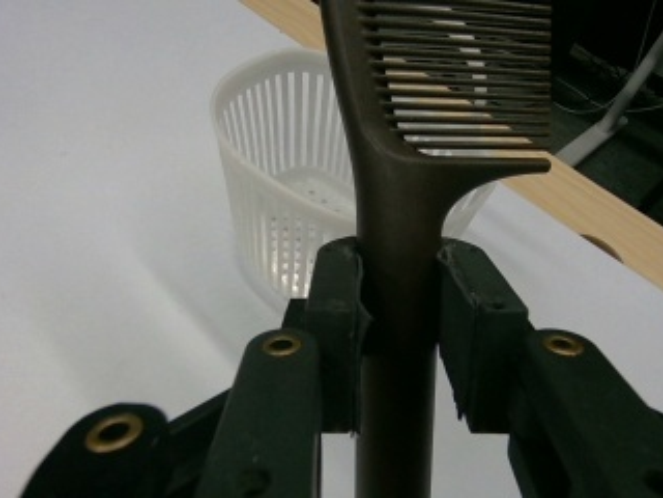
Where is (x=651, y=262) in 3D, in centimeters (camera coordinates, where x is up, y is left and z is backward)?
(-1.0, -24.7, -33.0)

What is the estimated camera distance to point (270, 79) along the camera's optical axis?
249 mm

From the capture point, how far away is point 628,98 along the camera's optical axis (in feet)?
4.433

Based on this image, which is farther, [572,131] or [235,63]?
[572,131]

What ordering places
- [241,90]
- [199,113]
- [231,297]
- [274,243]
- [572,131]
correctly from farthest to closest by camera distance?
[572,131] > [199,113] > [231,297] > [241,90] > [274,243]

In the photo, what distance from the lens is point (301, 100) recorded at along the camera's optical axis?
26.7cm

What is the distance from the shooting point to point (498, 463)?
0.215 m

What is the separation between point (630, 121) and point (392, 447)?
6.068 feet

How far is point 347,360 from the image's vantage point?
73 millimetres

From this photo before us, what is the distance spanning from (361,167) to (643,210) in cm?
110.5

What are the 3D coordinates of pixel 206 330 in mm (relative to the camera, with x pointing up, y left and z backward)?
(-44, 67, -245)

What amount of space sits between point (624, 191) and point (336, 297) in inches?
60.48

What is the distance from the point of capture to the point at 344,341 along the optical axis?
2.83 inches

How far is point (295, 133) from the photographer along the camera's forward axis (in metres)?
0.282

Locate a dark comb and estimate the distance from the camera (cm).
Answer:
(409, 156), 7.4 cm

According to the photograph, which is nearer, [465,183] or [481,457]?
[465,183]

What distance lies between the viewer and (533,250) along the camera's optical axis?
0.976 feet

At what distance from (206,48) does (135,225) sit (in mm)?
207
